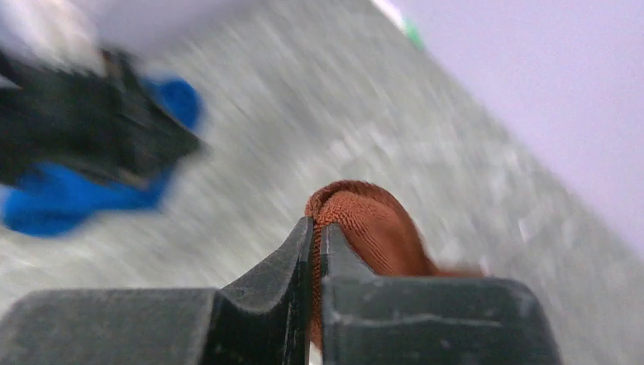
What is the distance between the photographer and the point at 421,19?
0.512 m

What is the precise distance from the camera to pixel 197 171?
0.473 metres

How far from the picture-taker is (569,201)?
1.531 feet

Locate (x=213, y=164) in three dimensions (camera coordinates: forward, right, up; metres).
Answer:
(0.476, -0.142, 0.024)

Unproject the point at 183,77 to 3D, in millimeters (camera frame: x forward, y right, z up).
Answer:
(523, -199, 152)

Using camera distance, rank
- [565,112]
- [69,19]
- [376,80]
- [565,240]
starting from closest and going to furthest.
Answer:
1. [69,19]
2. [565,112]
3. [565,240]
4. [376,80]

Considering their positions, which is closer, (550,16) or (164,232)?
(550,16)

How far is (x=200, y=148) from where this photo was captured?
1.083ft

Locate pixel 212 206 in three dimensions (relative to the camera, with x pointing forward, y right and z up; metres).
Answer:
(0.457, -0.137, -0.030)

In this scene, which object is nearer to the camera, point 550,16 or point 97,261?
point 550,16

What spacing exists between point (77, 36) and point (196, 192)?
25.9 cm

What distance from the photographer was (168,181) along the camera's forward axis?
46.7cm

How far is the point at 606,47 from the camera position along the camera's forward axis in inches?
13.15

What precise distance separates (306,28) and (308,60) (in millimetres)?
61

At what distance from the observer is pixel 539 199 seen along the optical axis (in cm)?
46.8

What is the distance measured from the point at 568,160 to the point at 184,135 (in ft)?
1.471

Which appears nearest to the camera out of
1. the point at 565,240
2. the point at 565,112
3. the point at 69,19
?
the point at 69,19

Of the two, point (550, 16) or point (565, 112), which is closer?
point (550, 16)

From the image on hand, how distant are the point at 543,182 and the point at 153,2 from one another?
57.4 cm

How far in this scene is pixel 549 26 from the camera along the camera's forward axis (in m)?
0.368

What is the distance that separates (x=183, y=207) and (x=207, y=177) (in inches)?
1.87

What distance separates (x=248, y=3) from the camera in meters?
0.573

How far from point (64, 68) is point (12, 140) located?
0.174 feet
